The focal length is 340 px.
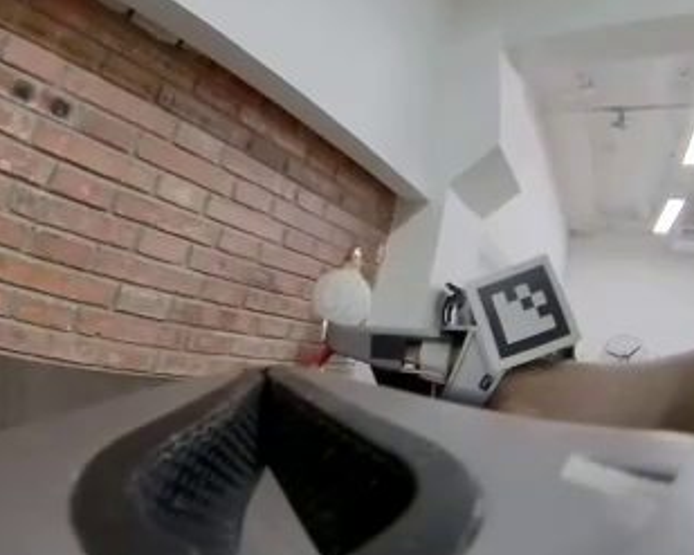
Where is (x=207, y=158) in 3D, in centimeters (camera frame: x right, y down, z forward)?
(-28.9, -25.0, 64.0)

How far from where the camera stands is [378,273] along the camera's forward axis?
48.89 inches

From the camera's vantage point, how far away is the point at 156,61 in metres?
0.498

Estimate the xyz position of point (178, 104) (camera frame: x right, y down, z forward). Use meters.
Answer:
(-0.328, -0.345, 0.559)

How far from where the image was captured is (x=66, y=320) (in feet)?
1.557

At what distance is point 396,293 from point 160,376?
0.789 meters

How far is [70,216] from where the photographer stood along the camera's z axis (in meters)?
0.447

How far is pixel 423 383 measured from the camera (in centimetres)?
28.2

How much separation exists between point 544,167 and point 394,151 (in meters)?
2.951

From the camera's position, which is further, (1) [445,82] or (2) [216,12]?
(1) [445,82]

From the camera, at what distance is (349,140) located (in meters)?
0.834

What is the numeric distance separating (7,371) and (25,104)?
447mm

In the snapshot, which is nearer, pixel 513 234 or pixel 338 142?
pixel 338 142

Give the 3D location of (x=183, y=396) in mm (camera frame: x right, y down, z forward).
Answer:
(-44, 35, 88)

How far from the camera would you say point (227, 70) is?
0.631 meters

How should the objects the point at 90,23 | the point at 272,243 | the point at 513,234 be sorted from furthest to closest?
the point at 513,234 > the point at 272,243 > the point at 90,23

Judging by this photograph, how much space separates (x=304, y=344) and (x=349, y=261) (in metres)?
0.324

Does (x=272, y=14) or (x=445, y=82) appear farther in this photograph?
(x=445, y=82)

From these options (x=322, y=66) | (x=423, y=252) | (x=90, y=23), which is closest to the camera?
(x=90, y=23)

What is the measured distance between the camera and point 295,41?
1.983ft

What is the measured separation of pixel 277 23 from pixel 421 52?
0.686 metres

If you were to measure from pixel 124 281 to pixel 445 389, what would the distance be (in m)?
0.574

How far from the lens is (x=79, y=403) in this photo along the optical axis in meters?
0.408
